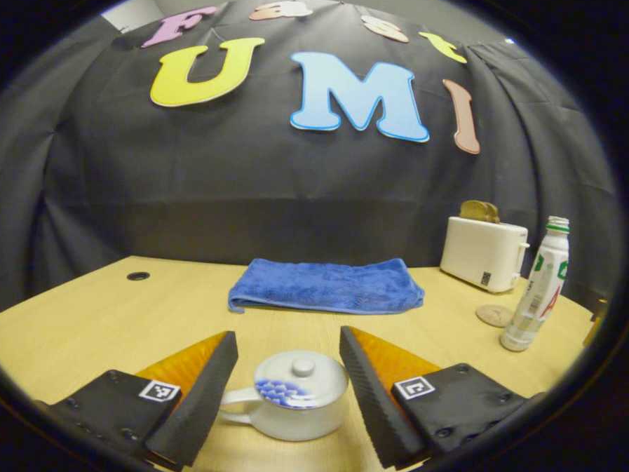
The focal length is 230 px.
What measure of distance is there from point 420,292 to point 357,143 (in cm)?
42.1

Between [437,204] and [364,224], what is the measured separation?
0.240 m

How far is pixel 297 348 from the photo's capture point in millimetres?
254

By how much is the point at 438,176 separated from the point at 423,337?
498 millimetres

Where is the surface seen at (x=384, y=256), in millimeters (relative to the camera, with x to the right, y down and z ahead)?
(193, 62, 591)

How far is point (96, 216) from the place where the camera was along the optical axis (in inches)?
18.85

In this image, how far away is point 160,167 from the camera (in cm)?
48.0

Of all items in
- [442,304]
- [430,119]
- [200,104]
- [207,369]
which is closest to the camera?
[207,369]

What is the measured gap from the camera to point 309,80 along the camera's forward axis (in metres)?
0.477

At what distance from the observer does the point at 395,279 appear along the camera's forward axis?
43.7cm

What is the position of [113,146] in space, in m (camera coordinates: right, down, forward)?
(-0.618, -0.334, 0.433)

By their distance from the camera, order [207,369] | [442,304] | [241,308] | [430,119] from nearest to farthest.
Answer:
[207,369] → [241,308] → [442,304] → [430,119]

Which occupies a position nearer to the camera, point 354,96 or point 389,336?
point 389,336

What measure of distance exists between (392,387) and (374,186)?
534 millimetres

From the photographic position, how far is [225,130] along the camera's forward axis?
48.3 centimetres

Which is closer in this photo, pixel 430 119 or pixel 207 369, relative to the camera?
pixel 207 369

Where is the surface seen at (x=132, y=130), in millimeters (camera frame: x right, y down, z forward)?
(-535, -374, 436)

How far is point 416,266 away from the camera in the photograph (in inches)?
23.98

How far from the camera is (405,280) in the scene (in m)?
0.433

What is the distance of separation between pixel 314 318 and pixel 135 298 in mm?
340

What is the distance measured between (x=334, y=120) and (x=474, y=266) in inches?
21.46

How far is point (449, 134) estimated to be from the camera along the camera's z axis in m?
0.538

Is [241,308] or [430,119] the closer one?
[241,308]
